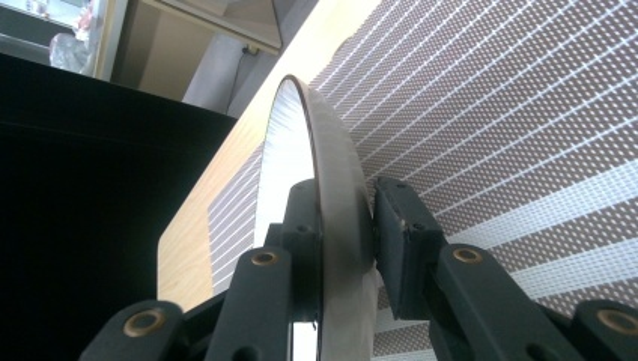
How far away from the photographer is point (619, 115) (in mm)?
112

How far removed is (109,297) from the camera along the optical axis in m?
1.180

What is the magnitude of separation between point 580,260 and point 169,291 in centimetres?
54.7

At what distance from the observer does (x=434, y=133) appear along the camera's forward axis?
0.169m

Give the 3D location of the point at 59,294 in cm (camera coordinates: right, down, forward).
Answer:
(-87.5, 38.5, 109.7)

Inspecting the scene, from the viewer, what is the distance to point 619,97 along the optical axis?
0.113m

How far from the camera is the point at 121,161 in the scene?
131.3cm

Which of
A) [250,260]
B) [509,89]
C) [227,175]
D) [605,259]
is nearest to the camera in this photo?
[250,260]

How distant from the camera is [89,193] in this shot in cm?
125.3

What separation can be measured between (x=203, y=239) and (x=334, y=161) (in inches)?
14.71

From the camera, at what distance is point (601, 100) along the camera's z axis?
0.382 feet

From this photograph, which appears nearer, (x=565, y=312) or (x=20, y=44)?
(x=565, y=312)

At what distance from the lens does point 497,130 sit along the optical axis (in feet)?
0.472

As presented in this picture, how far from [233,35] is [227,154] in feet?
4.113

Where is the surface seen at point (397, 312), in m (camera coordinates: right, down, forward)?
(0.019, 0.031, 0.078)

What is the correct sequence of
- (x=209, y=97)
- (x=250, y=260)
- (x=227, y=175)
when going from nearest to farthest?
(x=250, y=260)
(x=227, y=175)
(x=209, y=97)

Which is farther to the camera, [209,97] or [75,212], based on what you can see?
[209,97]

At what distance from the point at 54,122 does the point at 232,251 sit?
124.6 cm

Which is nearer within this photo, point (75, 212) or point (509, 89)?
point (509, 89)

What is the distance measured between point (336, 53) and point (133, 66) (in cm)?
154.8

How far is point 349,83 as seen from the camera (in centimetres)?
22.6

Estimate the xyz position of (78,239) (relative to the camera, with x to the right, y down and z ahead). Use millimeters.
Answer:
(-876, 219, 1188)

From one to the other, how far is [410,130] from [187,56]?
5.207ft
